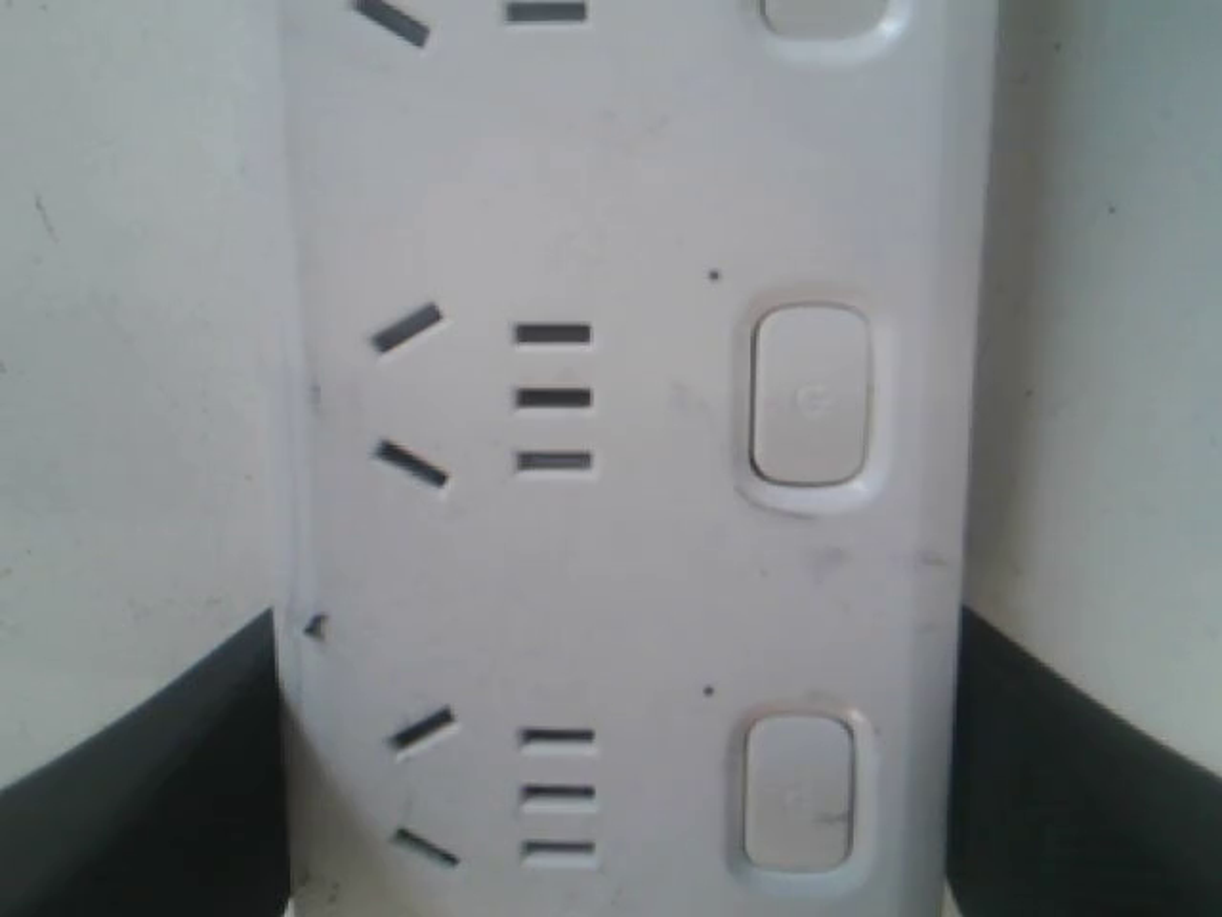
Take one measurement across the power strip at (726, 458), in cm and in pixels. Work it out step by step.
Actual size ≈ 5.3 cm
Opposite edges: (297, 456), (964, 460)
Size in pixels = √((964 − 297)² + (460 − 456)²) = 667 px
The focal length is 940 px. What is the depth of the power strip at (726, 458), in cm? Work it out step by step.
Distance = focal length × actual size / size in pixels = 940 × 5.3 / 667 = 7.5 cm
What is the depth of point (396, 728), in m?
0.08
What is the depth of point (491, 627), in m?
0.08
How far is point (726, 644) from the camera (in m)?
0.08
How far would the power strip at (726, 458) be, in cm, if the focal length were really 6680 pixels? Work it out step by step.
Distance = focal length × actual size / size in pixels = 6680 × 5.3 / 667 = 53.1 cm
